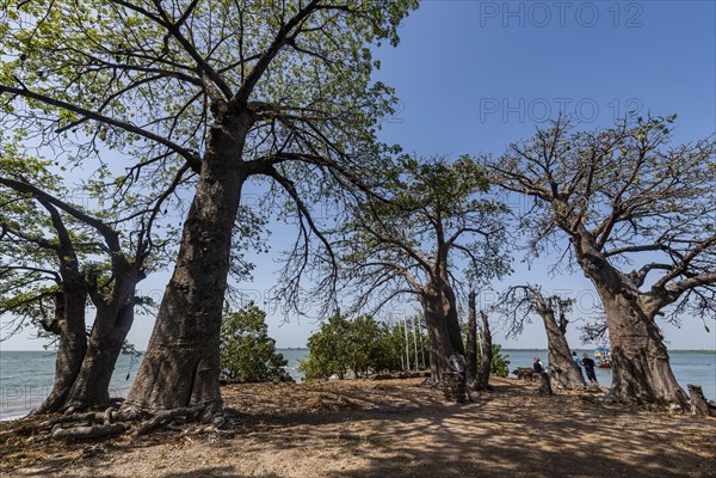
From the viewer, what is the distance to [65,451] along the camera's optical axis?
15.1ft

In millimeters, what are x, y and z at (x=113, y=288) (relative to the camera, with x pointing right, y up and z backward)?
(-6241, -1266, -9102)

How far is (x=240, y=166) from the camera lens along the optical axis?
24.7 feet

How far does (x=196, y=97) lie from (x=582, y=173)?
1240 centimetres

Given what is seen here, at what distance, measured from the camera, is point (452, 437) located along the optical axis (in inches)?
211

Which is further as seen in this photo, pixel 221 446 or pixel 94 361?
pixel 94 361

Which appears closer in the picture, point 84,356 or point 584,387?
point 84,356

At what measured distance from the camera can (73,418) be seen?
5539mm

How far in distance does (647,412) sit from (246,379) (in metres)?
14.2

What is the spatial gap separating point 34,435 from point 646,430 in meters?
10.0

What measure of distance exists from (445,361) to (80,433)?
36.8ft

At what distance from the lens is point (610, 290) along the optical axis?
1112cm

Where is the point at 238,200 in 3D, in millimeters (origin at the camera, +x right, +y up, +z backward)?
(-2481, 802, -7363)

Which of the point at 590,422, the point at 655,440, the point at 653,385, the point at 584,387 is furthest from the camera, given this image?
the point at 584,387

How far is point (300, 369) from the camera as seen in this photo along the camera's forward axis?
82.3 feet

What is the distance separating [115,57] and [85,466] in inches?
333

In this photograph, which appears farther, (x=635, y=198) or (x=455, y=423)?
(x=635, y=198)

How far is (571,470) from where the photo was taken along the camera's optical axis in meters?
4.13

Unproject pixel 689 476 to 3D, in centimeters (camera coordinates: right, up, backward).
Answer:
(386, -276, -414)

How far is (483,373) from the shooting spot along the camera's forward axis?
13.2 meters

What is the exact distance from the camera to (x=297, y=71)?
985 cm

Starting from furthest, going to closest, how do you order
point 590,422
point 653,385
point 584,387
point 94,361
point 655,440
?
point 584,387 > point 653,385 > point 94,361 > point 590,422 > point 655,440

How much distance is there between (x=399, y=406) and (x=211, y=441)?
17.1ft
